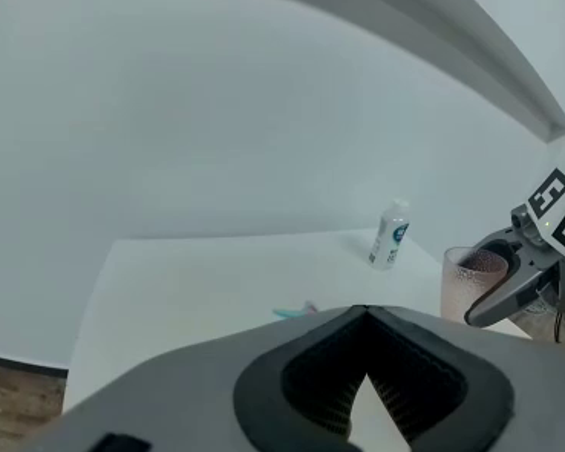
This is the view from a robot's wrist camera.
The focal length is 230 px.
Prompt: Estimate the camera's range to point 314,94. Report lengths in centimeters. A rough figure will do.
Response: 50 cm

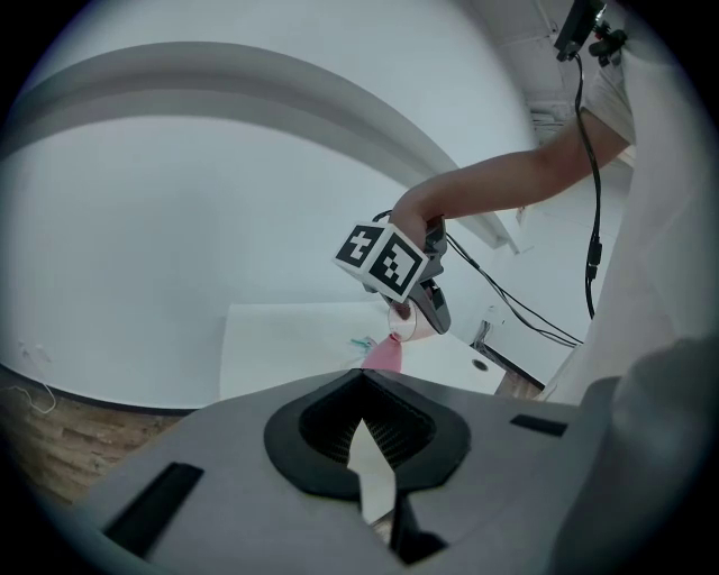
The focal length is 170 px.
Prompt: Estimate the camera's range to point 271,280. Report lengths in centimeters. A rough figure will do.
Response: 57 cm

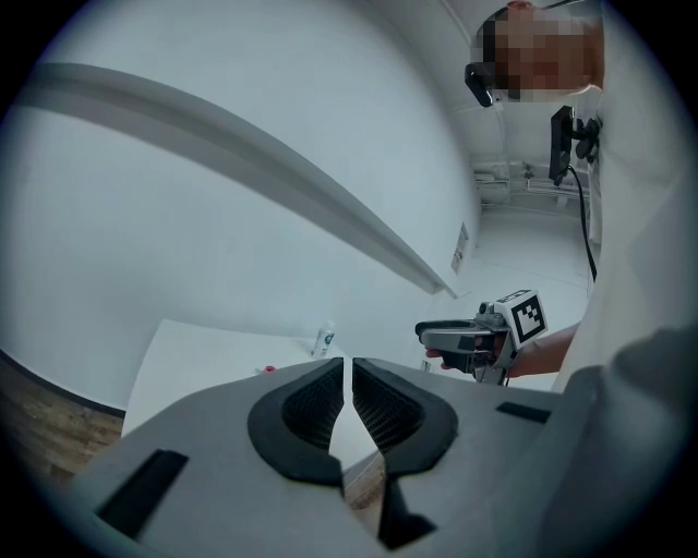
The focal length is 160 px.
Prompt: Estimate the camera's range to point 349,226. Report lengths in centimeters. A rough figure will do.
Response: 89 cm

